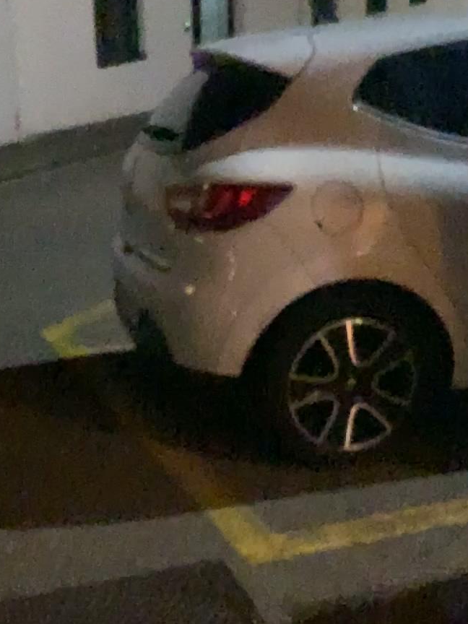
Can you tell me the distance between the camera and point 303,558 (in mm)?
3256

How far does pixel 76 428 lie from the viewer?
14.3 feet

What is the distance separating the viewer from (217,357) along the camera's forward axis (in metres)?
3.66

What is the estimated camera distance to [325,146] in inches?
144

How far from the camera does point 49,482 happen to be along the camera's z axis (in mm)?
3838

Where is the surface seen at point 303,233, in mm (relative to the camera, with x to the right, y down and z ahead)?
(214, -239, 3605)

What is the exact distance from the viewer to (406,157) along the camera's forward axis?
12.1ft

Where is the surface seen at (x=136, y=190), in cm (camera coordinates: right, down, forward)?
(-34, -42, 406)

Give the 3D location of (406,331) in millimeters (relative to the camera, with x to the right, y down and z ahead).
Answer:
(566, 64, 3840)

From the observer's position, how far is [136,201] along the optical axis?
408 centimetres

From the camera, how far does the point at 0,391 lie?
483 centimetres

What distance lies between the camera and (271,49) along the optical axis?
3928 mm
